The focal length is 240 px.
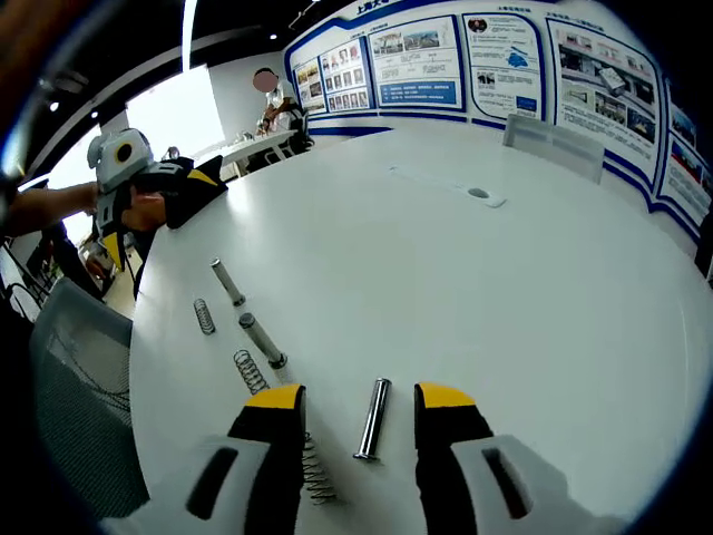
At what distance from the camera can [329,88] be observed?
8.935ft

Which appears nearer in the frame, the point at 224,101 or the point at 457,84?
the point at 457,84

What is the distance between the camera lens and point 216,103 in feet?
8.953

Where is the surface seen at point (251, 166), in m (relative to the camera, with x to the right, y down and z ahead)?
(-1.218, -1.218, 2.212)

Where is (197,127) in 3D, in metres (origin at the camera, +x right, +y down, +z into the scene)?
(-2.860, -2.607, 2.757)

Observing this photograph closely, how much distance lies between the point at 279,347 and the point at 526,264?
271 mm

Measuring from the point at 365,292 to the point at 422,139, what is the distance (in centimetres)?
76.7

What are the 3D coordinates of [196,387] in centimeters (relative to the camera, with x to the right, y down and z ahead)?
(-15.0, 10.1, 15.8)

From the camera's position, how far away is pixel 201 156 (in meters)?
3.076

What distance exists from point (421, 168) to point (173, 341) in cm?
54.9

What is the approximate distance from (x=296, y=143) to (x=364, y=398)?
267.5 cm

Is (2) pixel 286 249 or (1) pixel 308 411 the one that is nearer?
(1) pixel 308 411

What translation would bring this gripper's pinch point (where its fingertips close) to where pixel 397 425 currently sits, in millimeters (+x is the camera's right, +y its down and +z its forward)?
(20, 35, 5)

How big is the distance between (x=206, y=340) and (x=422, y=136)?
972 mm

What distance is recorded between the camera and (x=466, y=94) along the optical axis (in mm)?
1465

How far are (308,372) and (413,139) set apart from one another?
0.855 metres

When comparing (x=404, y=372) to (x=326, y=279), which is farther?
(x=326, y=279)

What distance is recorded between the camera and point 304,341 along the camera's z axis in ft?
0.621

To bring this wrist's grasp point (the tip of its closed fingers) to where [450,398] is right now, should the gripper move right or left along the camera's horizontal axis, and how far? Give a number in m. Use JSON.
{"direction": "right", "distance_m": 0.034}

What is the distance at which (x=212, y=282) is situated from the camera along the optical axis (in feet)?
0.885

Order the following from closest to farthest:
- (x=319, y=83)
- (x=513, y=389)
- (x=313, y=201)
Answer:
(x=513, y=389) < (x=313, y=201) < (x=319, y=83)

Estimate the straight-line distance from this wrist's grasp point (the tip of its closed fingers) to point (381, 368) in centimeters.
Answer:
4.0

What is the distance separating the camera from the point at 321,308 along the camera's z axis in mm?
215

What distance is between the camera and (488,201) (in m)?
0.338

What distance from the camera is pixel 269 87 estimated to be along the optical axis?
1818 millimetres

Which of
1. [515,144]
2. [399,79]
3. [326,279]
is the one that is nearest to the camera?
[326,279]

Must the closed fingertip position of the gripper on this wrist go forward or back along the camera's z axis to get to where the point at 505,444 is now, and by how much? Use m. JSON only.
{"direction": "back", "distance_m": 0.077}
